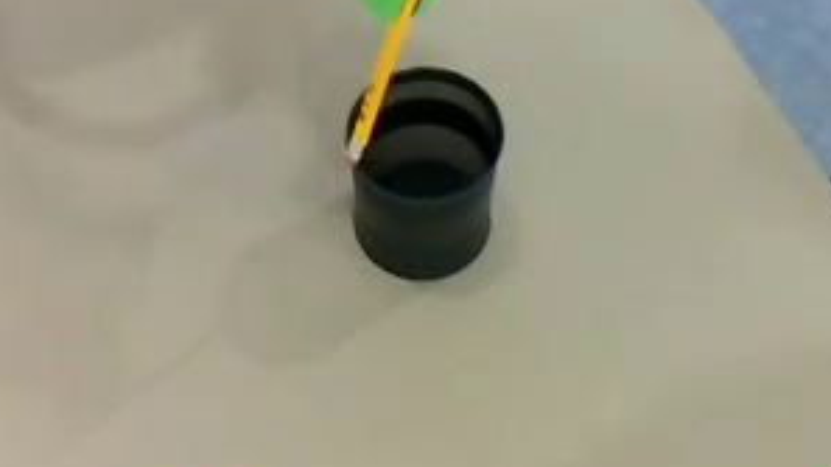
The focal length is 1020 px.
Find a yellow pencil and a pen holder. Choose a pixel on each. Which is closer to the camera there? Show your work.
Yellow pencil: pixel (401, 26), depth: about 43.5 cm
Pen holder: pixel (426, 174), depth: about 56.9 cm
Compare the depths: 43.5 < 56.9
Closer: yellow pencil
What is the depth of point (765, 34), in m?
1.939
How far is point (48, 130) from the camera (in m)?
0.611
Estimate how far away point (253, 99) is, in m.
0.636
